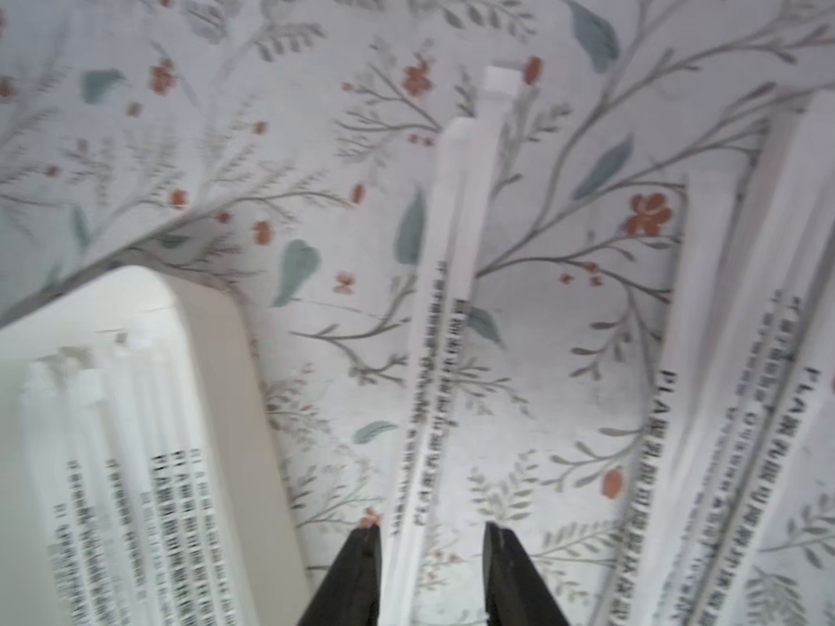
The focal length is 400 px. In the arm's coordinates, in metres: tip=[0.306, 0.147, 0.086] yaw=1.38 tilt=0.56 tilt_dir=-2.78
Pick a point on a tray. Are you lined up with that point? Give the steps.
Tray: at (224, 373)
Going straight down, the gripper lands at: (486, 462)
Gap right in the picture ≈ -0.108 m
Gap up in the picture ≈ 0.033 m
Picture right, in the arm's axes = (cos(yaw), sin(yaw)) = (cos(1.38), sin(1.38)) = (0.190, 0.982)
Picture up, in the arm's axes = (-sin(yaw), cos(yaw)) = (-0.982, 0.190)
Move = gap right × picture right + gap up × picture up = -0.108 × (0.190, 0.982) + 0.033 × (-0.982, 0.190) = (-0.053, -0.100) m
Target = tip + move = (0.306, 0.147) + (-0.053, -0.100) = (0.253, 0.047) m
Distance to move = √((-0.053)² + (-0.100)²) = 0.113 m
Lined up (within 0.02 m)? 0.113 ≥ 0.02, so no
